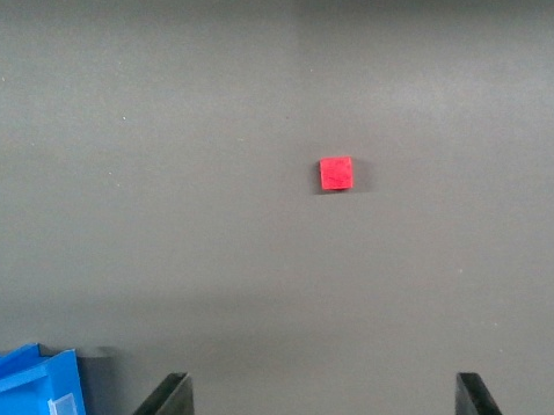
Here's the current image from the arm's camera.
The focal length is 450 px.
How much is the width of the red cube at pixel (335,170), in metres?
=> 0.038 m
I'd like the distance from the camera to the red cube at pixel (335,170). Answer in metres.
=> 0.524 m
